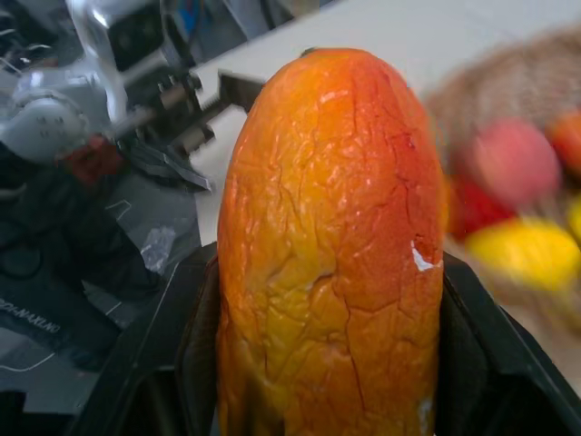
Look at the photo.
Find the distance between the point at (235, 372) and the camera. Report lengths in centimeters. Number only.
Answer: 6.4
What distance is the point at (381, 272) from the camera at? Report lengths in centimeters. Number only.
Answer: 6.0
How distant is the point at (349, 366) from the point at (370, 410)? Report lengths in centimeters. Number only.
Answer: 0.9
How much distance separates the camera from the point at (556, 114)? Report lengths in centimeters. Number only.
Answer: 25.7
For the point at (222, 291) and the point at (141, 81), whose distance to the camera is larger?
Answer: point at (141, 81)
